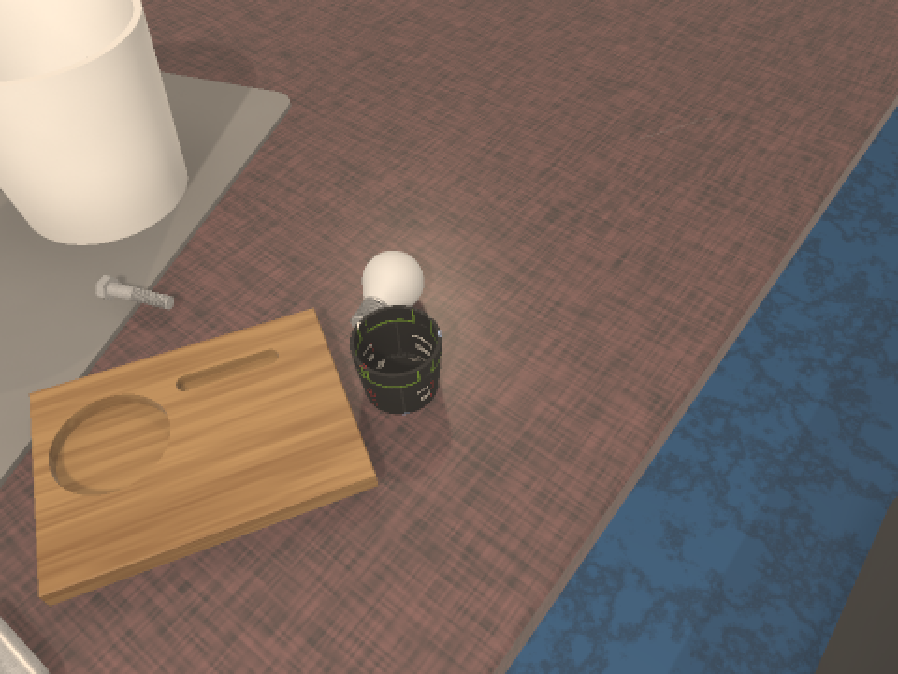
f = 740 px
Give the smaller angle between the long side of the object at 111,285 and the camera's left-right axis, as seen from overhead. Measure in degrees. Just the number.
18
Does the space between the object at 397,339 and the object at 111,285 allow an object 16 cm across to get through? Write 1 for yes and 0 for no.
0
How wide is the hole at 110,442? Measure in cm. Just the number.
4
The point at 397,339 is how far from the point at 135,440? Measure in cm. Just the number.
10
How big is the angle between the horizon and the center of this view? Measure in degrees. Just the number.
51
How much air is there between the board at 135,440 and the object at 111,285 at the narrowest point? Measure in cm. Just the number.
3
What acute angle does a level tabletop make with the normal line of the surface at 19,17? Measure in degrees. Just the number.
5
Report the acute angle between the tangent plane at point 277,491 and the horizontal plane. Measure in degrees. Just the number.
0
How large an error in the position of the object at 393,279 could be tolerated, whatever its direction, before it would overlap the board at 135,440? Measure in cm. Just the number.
1
